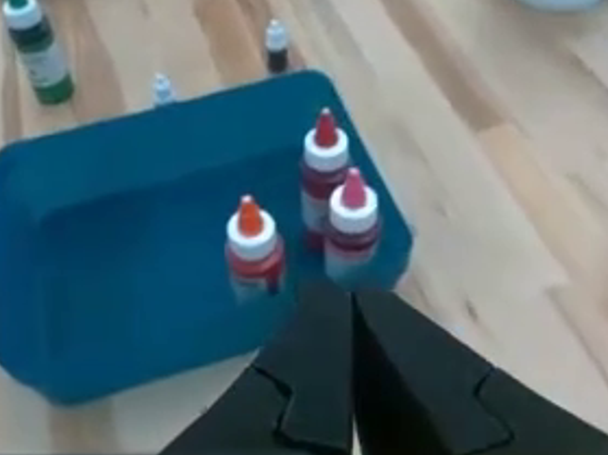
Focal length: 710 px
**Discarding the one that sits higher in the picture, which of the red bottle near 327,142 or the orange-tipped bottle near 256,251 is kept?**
the orange-tipped bottle

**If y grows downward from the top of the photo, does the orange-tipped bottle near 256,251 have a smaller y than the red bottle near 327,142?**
no

